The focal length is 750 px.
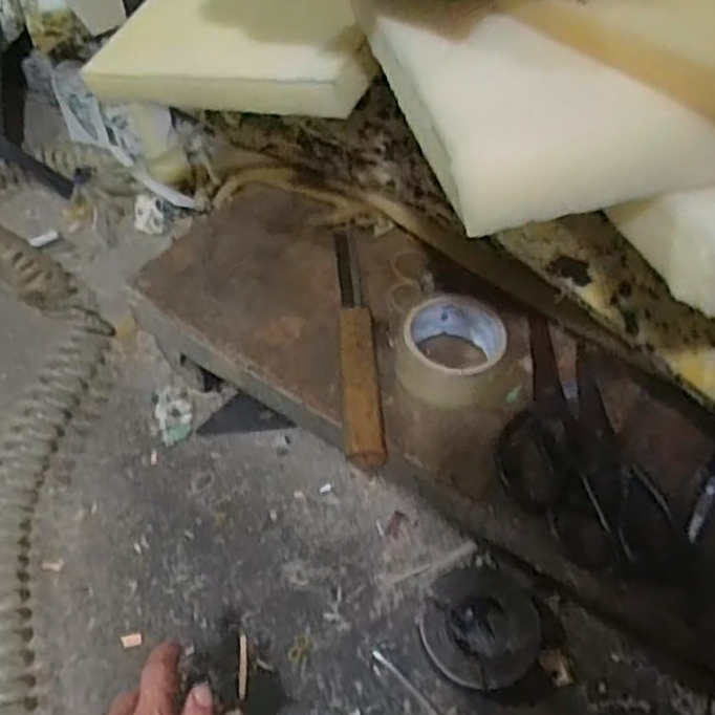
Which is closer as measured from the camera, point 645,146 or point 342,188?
point 645,146

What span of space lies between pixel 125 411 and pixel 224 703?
0.345m

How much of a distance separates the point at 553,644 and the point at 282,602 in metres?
0.259

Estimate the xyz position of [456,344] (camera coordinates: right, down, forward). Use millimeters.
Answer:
(93, -12, 706)

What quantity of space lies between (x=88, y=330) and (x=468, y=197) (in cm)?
68.5

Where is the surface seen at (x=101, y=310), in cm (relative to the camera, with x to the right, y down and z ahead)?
(-33.2, -6.0, 97.5)

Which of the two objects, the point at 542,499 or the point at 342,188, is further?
the point at 342,188

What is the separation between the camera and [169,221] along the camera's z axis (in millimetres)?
1053

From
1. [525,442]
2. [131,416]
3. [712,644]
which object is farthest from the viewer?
[131,416]

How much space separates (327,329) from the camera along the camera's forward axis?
0.712 meters

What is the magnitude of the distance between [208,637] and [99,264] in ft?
1.779

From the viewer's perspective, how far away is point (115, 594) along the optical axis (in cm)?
72.9

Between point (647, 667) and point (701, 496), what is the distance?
0.203 m

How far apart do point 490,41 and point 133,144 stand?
2.891 feet

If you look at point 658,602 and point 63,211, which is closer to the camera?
point 658,602

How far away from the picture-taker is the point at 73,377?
875 mm

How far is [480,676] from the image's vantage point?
663 millimetres

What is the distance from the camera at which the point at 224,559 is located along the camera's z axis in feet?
2.477

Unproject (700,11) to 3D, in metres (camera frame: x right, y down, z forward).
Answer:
(0.172, -0.173, 0.377)

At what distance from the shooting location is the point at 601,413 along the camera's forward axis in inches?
25.49

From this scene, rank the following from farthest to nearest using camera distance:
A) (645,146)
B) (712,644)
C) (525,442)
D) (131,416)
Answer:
(131,416) → (525,442) → (712,644) → (645,146)

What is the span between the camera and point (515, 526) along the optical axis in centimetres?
60.1

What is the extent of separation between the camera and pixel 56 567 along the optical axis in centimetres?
74.9
